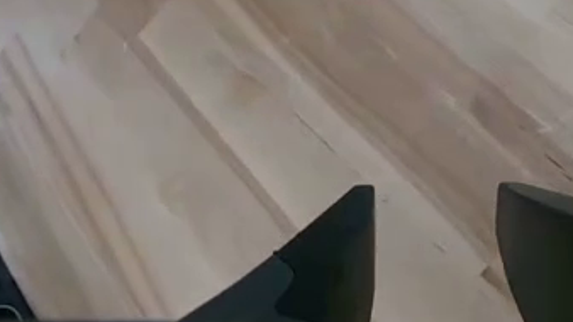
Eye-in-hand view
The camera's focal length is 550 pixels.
The range from the camera to the spot at (x=16, y=83) is 347 millimetres.
The camera is separated from the spot at (x=285, y=65) by 259 millimetres.
Judging by eye, the spot at (x=334, y=63) is 246 millimetres from the camera.
